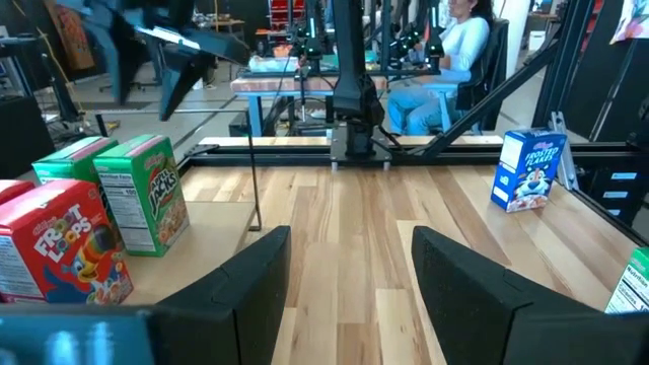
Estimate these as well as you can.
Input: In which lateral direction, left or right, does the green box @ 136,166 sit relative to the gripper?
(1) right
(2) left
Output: (2) left
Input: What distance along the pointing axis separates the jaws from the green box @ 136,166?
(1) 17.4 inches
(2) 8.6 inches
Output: (2) 8.6 inches
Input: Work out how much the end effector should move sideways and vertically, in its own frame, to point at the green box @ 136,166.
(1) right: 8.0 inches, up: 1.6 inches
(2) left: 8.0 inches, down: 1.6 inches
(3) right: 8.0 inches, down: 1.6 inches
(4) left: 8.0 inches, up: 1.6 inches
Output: (2) left: 8.0 inches, down: 1.6 inches
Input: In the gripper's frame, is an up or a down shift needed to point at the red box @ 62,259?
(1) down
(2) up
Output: (1) down
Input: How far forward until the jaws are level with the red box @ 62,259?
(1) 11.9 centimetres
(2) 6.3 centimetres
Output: (1) 11.9 centimetres
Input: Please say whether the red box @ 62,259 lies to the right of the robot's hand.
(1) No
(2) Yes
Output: (1) No
